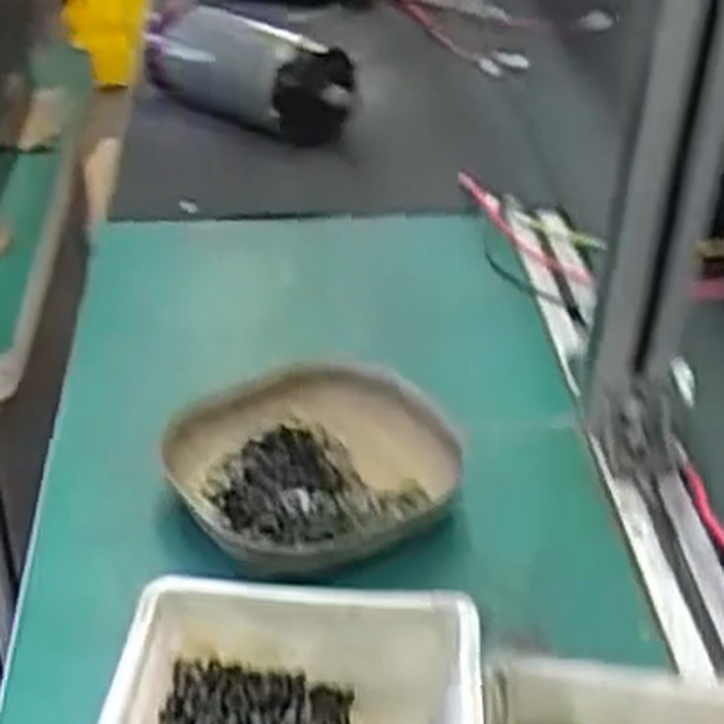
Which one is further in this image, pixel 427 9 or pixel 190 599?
pixel 427 9

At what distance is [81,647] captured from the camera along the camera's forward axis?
53.3 centimetres

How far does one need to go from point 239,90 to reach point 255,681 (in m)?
0.617

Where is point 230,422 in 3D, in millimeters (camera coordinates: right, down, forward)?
(-71, 32, 646)

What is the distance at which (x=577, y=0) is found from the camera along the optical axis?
1.377 metres

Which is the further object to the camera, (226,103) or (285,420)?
(226,103)

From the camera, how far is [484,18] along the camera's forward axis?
1.303m

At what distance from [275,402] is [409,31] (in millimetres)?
747

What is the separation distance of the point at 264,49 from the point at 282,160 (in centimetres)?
8.9

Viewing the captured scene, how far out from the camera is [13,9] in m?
1.016

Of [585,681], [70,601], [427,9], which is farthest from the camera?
[427,9]

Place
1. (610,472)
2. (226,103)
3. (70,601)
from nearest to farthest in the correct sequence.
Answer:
(70,601) → (610,472) → (226,103)

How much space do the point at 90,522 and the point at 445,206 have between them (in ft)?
1.380

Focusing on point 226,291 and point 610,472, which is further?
point 226,291

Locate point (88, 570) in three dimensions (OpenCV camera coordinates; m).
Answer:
(-0.132, 0.101, 0.572)

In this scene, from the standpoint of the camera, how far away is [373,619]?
49.1cm

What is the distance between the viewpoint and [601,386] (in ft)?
2.154

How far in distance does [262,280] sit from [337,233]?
8.2cm

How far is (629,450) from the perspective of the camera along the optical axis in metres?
0.650

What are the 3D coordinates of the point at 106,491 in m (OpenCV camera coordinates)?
(-0.137, 0.070, 0.640)

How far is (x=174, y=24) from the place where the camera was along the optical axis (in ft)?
3.443

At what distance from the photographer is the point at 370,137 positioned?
0.975 meters

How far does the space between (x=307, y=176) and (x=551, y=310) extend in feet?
1.031
